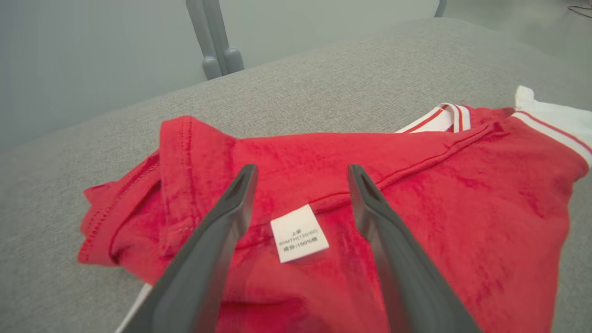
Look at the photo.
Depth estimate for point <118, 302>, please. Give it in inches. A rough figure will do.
5 inches.
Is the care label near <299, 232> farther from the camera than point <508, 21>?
No.
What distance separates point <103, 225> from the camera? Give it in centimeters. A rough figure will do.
12 centimeters.
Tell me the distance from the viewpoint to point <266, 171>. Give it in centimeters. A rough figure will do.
15 centimeters.
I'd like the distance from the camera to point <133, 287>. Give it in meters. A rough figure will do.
0.13 meters.
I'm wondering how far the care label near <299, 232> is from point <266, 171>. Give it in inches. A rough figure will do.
2 inches.
